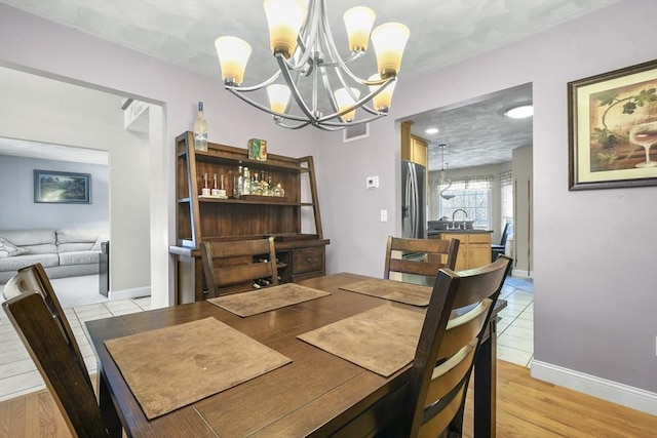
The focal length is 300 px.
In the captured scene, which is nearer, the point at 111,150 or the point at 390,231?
the point at 390,231

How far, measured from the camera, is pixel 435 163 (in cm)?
707

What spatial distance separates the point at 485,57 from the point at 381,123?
996 mm

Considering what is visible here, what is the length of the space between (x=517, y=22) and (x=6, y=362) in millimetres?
4486

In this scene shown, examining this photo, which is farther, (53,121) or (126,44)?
(53,121)

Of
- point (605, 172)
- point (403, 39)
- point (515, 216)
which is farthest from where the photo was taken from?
point (515, 216)

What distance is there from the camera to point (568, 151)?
1.98 metres

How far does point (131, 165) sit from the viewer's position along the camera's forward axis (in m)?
4.43

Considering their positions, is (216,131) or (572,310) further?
(216,131)

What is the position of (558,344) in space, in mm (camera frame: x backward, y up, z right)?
(-2023, -844, 1553)

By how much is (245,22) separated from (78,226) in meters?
6.98

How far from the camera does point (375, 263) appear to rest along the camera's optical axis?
119 inches

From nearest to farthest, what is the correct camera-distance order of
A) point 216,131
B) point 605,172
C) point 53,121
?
point 605,172 < point 216,131 < point 53,121

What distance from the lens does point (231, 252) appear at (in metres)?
1.61

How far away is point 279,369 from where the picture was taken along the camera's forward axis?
0.75m

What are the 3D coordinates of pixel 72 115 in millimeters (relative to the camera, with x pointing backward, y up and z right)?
(-3918, 1353, -3343)

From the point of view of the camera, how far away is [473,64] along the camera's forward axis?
2381 millimetres

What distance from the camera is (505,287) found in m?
4.80

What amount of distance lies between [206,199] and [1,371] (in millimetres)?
1926

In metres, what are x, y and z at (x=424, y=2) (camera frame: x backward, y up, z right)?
(-1.76, 1.27, 0.56)

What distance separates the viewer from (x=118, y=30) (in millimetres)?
2025

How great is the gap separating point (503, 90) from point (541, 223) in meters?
1.02

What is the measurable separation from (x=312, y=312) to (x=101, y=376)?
0.71 m
